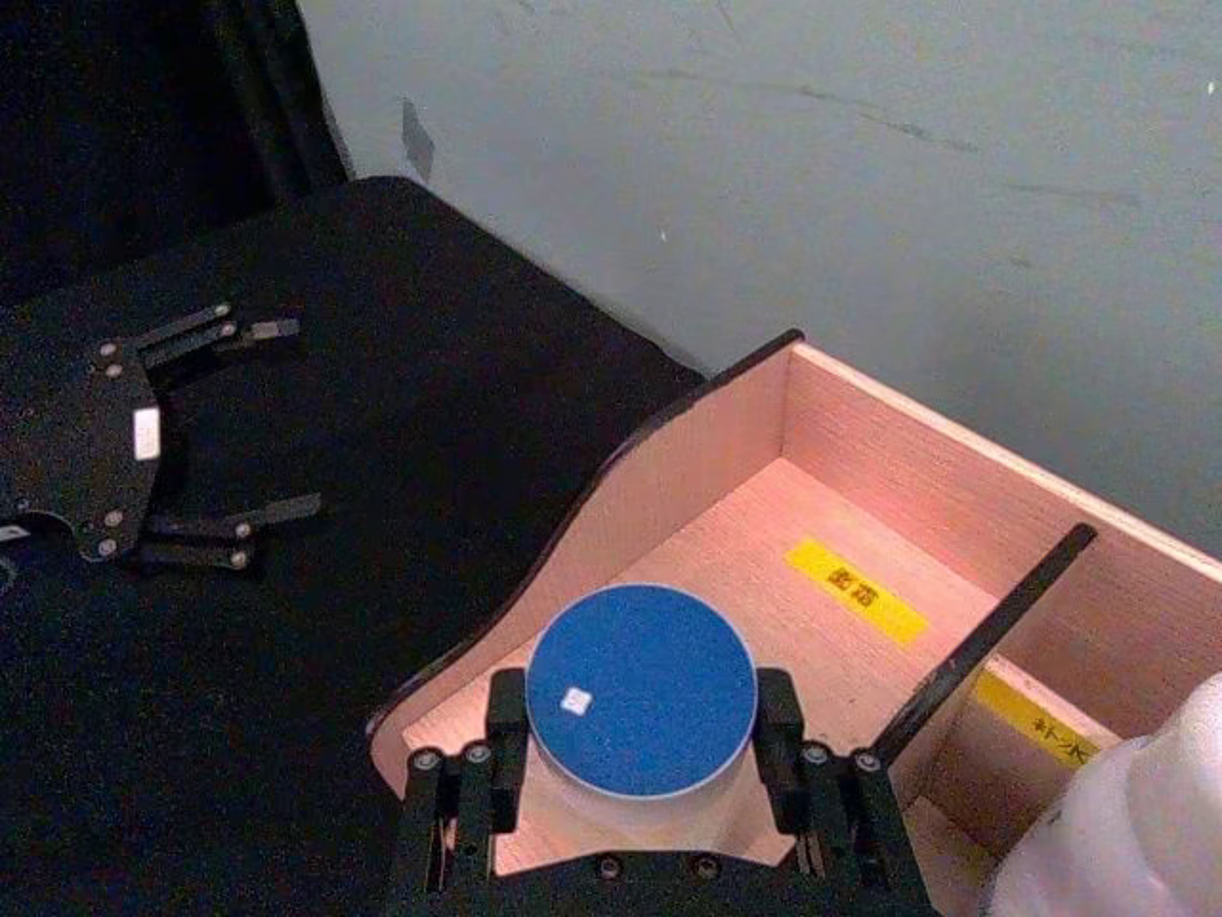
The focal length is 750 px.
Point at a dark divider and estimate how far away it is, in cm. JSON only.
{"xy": [984, 639], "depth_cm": 18.0}
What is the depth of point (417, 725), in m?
0.231
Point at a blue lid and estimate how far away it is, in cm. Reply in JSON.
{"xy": [638, 688], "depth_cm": 15.2}
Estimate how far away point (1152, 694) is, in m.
0.212
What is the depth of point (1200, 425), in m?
0.246
